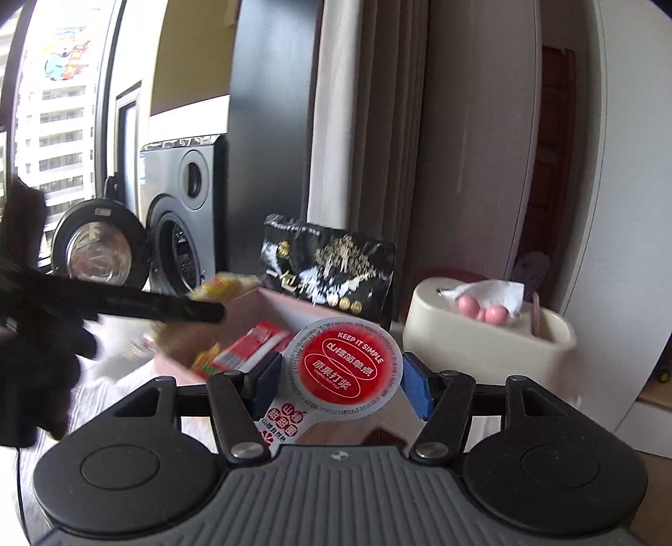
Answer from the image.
The camera sees the grey washing machine seen at column 185, row 210 at a depth of 0.898 metres.
The camera sees point column 313, row 307 at a depth of 0.413 metres.
The camera sees point column 433, row 216 at a depth of 0.794 metres.
The camera sees the cream tissue holder seen at column 487, row 340 at a depth of 0.341 metres.
The camera sees the red foil lid seen at column 343, row 370 at a depth of 0.123 metres.
